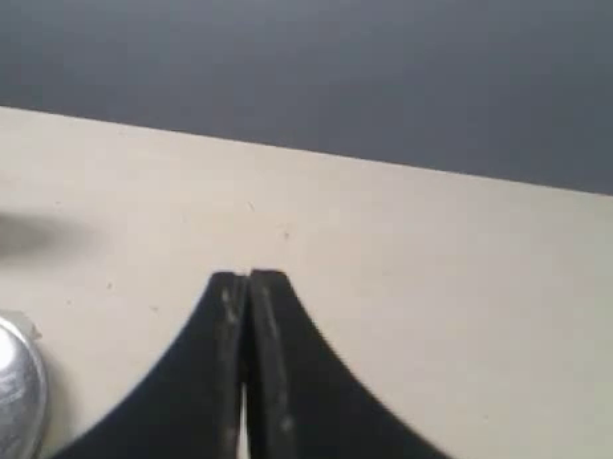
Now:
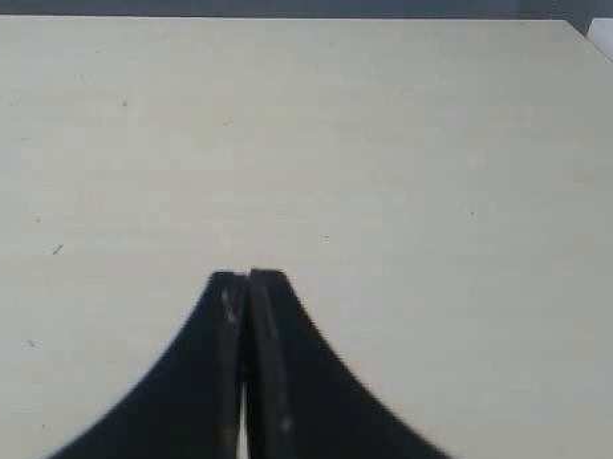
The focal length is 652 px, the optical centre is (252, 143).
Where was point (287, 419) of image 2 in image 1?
on the gripper
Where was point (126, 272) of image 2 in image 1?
hidden
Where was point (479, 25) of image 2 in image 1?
out of view
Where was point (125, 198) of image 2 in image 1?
hidden
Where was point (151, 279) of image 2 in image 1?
hidden
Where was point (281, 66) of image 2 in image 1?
[445, 222]
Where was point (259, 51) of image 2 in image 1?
[423, 202]
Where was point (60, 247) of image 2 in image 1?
hidden
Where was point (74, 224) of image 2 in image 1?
hidden
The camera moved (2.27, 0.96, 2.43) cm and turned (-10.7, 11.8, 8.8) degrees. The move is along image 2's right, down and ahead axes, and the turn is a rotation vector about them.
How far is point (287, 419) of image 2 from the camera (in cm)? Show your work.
Match in image 1: it moves with the camera, so can't triangulate
Depth: about 7.2 cm
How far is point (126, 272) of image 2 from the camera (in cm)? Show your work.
Match in image 1: hidden, so can't triangulate
Depth: about 37.1 cm
